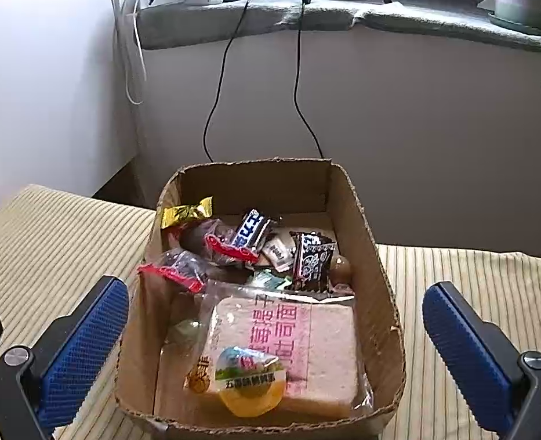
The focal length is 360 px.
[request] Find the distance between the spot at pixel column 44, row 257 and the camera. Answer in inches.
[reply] Approx. 13.7 in
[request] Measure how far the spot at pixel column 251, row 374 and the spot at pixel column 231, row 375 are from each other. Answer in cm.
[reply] Approx. 1.2 cm
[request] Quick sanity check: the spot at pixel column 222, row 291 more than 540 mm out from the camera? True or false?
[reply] False
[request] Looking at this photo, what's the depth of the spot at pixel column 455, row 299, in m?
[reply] Approx. 0.094 m
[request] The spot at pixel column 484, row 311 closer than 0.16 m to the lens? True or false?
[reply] False
